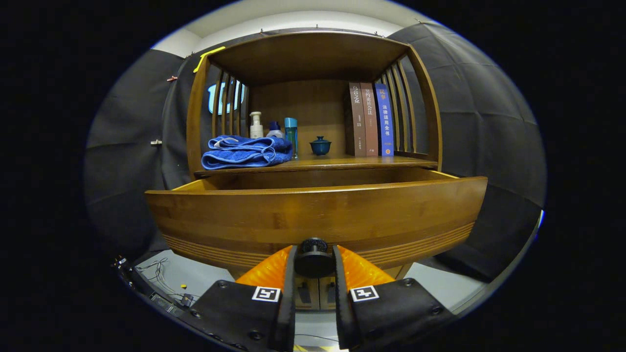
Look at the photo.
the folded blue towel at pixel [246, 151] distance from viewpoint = 28.3 cm
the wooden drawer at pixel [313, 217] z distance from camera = 14.7 cm
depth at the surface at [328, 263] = 11.8 cm
